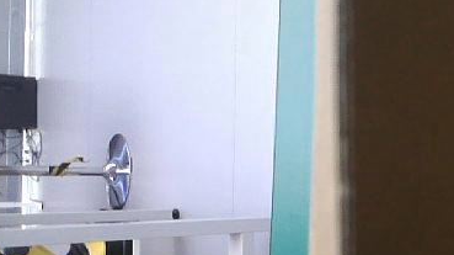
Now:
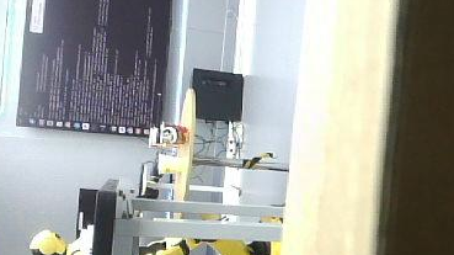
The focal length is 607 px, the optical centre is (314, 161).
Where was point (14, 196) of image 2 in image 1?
out of view
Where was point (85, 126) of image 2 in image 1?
out of view
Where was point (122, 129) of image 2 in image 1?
out of view
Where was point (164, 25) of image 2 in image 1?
out of view
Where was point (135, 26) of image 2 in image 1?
out of view
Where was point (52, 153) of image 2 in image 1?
out of view
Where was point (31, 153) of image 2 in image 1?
out of view
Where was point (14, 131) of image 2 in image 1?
out of view
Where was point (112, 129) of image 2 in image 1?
out of view
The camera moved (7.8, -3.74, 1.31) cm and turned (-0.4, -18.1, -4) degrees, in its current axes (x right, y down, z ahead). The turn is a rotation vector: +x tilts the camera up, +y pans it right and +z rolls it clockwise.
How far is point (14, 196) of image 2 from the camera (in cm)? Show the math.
Match in image 1: out of view, so can't triangulate
Depth ~ 464.9 cm
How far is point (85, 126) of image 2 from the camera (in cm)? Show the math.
Match in image 1: out of view, so can't triangulate
Depth ~ 471.0 cm
